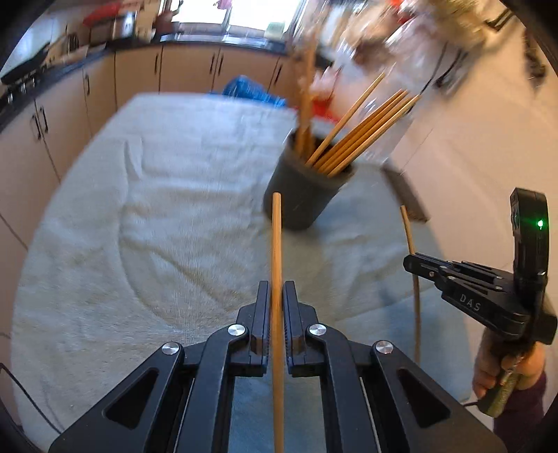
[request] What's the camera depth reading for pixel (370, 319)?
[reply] About 22.8 centimetres.
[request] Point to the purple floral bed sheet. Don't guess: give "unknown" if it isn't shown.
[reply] unknown
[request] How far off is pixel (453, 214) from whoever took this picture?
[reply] About 43.7 centimetres.
